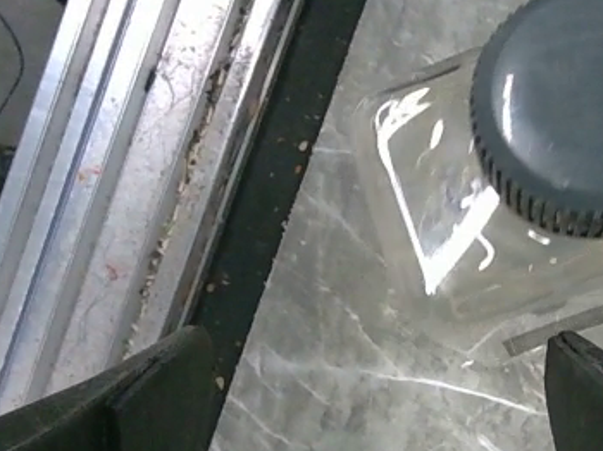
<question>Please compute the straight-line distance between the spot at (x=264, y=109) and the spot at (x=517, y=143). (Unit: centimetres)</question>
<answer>21.6</answer>
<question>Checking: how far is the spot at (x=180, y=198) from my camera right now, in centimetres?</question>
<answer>30.1</answer>
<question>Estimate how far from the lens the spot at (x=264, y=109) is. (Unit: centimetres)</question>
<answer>29.7</answer>
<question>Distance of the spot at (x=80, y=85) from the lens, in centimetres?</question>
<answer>31.1</answer>
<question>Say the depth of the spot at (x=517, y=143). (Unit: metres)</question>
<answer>0.089</answer>
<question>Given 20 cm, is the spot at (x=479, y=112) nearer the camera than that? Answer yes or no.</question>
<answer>Yes</answer>
